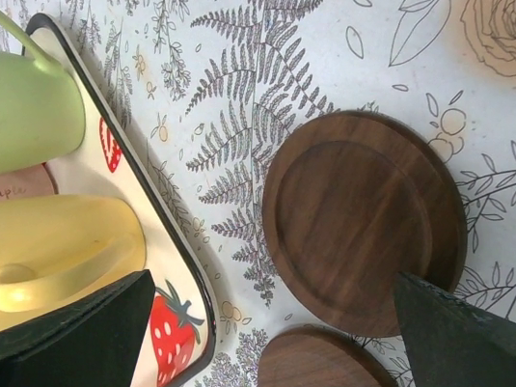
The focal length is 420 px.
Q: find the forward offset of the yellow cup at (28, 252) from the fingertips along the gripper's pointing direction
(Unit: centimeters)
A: ~4.8 cm.
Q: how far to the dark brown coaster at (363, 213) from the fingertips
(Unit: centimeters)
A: ~4.2 cm.
